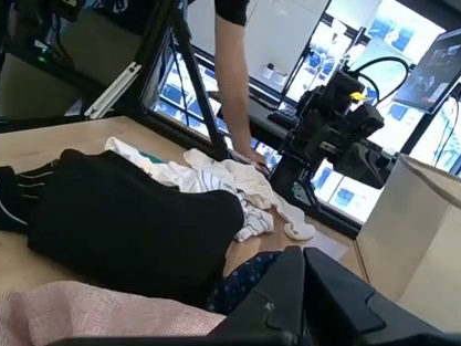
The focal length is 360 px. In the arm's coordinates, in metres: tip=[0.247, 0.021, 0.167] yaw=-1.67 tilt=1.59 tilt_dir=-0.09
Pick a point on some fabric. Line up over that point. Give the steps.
Fabric: pixel (8, 331)
Spot straight below the gripper: below the picture
Error right in the picture ≈ -0.111 m
Error up in the picture ≈ 0.089 m
Picture right, in the arm's axes = (cos(yaw), sin(yaw)) = (cos(-1.67), sin(-1.67)) = (-0.099, -0.995)
Picture up, in the arm's axes = (-sin(yaw), cos(yaw)) = (0.995, -0.099)
Move = error right * picture right + error up * picture up = -0.111 * (-0.099, -0.995) + 0.089 * (0.995, -0.099) = (0.100, 0.102) m
Target = tip + move = (0.247, 0.021) + (0.100, 0.102) = (0.347, 0.123) m
Distance to move = sqrt(0.100^2 + 0.102^2) = 0.143 m
Lined up before moving (within 0.02 m)? 0.143 >= 0.02, so no
